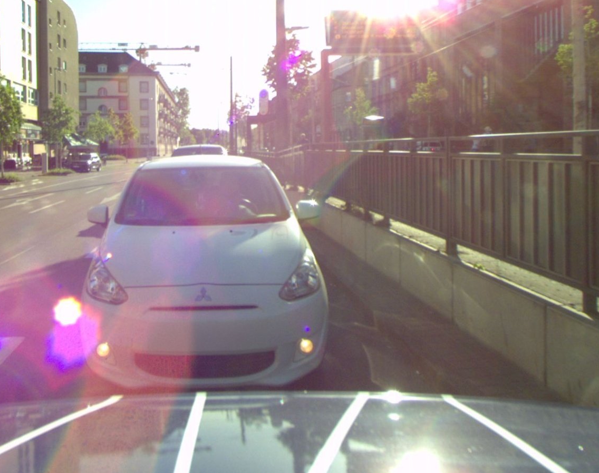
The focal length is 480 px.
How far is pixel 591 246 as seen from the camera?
111 inches

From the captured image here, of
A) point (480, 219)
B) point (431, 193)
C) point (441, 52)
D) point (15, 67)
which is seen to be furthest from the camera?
point (441, 52)

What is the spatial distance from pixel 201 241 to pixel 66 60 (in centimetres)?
5828

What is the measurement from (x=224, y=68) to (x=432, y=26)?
29.1 m

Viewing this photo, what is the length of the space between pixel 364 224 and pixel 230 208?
210cm

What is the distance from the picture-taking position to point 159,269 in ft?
10.3

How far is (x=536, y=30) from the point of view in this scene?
43447 mm

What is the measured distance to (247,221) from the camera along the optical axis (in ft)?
15.2

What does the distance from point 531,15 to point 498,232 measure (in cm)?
4811

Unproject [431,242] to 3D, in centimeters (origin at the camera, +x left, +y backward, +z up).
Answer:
(-108, -461, -1)

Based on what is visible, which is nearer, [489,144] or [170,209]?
[170,209]

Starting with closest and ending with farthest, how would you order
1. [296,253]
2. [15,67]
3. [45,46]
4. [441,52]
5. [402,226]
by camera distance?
[296,253]
[402,226]
[15,67]
[45,46]
[441,52]

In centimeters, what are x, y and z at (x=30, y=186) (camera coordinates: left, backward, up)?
(1433, -2319, 251)

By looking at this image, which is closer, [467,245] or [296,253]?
[296,253]

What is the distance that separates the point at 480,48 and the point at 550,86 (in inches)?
334

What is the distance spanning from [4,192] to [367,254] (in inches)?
787

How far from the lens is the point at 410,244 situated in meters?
5.45

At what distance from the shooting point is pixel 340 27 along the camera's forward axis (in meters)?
8.23

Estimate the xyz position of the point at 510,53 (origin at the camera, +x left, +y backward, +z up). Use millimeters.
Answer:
(-18411, -45811, 16743)

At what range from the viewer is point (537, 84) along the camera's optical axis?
1873 inches

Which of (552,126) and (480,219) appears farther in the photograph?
(552,126)

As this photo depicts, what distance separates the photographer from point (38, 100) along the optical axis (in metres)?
44.7

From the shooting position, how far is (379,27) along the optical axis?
8411 mm
